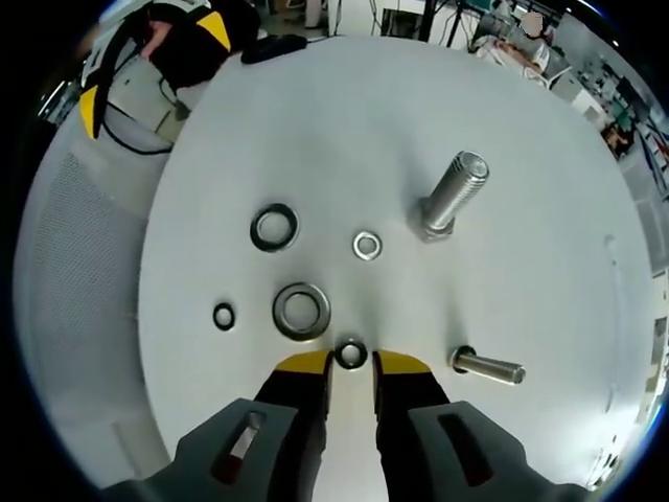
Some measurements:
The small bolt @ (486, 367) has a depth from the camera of 8 centimeters.
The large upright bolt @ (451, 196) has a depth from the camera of 10 centimeters.
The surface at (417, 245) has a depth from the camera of 14 centimeters.
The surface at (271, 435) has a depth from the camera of 4 centimeters.
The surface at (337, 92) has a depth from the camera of 19 centimeters.
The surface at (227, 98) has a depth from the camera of 20 centimeters.
